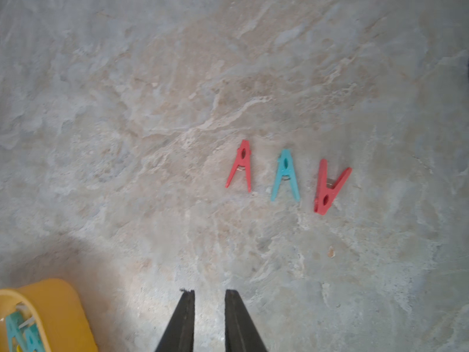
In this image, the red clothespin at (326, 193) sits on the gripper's right.
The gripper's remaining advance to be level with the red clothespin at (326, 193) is five inches.
